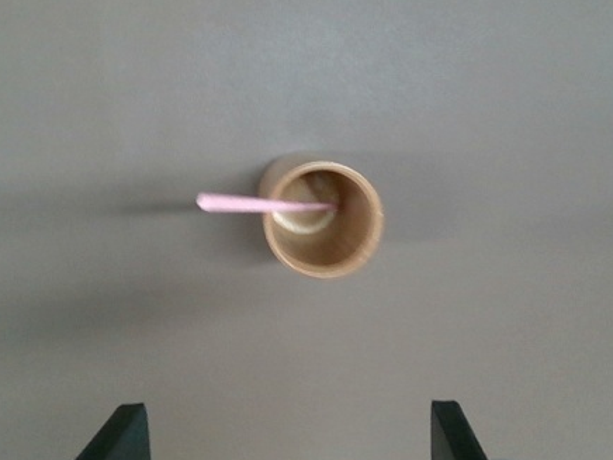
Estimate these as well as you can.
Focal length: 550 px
Input: relative position of the thin pale pink chopstick located at x=263, y=203 wrt fingertips in gripper coords
Give it in metres.
Output: Shift 0.028 meters left, 0.047 meters up and 0.206 meters forward.
